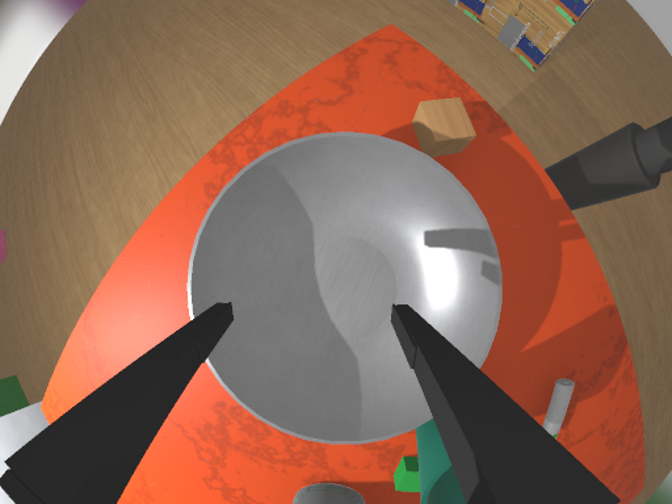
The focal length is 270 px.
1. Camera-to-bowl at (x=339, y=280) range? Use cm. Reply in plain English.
20.2 cm or so.
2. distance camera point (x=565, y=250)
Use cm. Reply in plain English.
It's 19.1 cm away.
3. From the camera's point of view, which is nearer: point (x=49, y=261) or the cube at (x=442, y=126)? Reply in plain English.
The cube at (x=442, y=126) is nearer.
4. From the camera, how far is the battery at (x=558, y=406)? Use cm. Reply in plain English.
16.8 cm from the camera.
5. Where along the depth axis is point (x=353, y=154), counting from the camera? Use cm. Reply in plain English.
16.7 cm or so.
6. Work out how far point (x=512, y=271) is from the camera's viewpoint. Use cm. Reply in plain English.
Somewhere near 19.5 cm.
